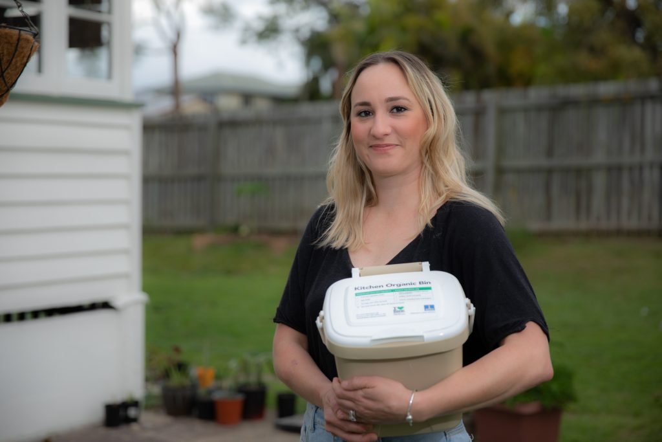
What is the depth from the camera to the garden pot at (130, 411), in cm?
457.0
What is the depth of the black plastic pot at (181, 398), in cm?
475.8
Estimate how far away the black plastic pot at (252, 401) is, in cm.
468.8
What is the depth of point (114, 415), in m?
4.508
